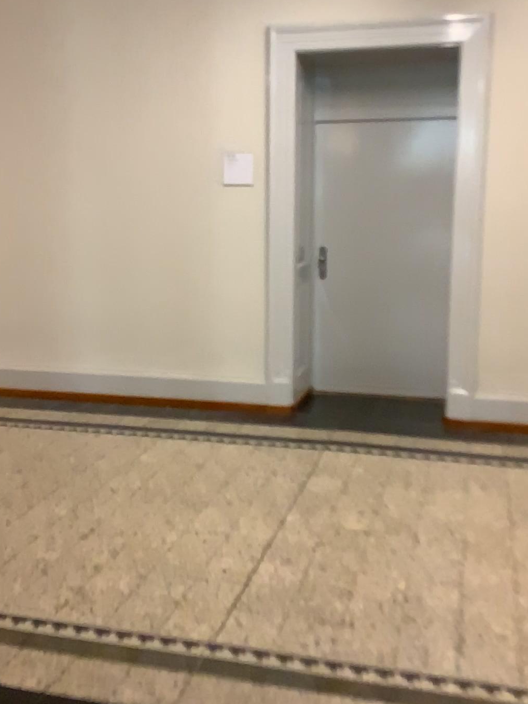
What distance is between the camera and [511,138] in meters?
4.82

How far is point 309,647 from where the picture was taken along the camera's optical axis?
111 inches

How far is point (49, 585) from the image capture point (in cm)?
322

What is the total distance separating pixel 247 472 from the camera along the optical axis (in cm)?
447

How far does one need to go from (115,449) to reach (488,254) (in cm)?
252

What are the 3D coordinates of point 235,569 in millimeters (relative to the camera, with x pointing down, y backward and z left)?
(872, -3355, 113)

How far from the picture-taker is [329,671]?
2678 mm

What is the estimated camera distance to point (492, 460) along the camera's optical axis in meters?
4.65

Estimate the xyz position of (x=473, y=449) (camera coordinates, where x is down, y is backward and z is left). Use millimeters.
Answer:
(569, -4855, -1224)

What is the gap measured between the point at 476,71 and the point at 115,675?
3841 mm

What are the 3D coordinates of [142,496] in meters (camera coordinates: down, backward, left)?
(0.71, -4.12, 0.60)

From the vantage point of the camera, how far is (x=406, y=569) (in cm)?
336

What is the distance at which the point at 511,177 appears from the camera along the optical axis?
486 cm

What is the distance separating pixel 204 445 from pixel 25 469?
1048 millimetres

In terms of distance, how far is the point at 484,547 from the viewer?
3.57 metres

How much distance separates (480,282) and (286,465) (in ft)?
5.33
